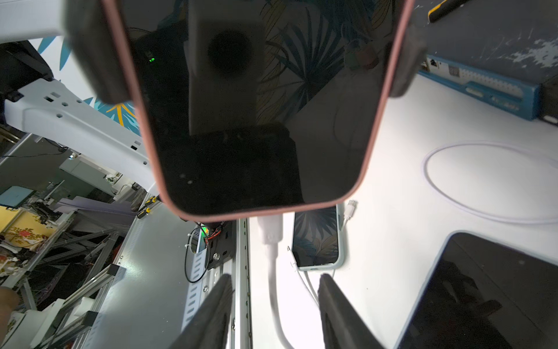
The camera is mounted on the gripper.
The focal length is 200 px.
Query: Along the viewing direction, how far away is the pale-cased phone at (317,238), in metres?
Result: Around 0.265 m
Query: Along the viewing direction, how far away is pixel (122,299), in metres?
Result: Around 0.503 m
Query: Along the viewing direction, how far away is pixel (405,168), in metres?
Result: Around 0.257 m
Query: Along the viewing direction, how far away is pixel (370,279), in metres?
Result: Around 0.211 m
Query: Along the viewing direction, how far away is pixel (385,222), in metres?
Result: Around 0.234 m
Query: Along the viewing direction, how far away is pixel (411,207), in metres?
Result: Around 0.226 m
